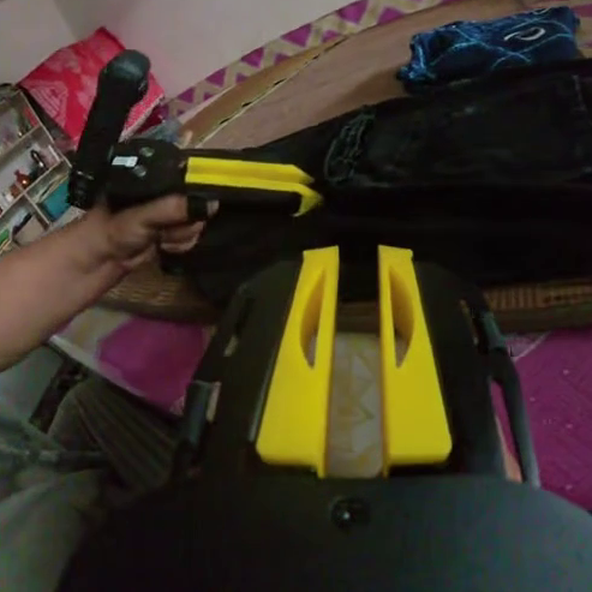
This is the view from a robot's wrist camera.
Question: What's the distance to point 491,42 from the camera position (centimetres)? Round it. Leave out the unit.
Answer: 44

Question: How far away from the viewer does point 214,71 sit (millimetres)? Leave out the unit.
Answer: 2479

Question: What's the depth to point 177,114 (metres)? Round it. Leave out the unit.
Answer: 2.88

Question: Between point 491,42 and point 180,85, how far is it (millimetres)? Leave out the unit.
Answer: 3073

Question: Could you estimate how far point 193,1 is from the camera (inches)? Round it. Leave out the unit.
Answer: 79

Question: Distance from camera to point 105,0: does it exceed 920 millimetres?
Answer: Yes.

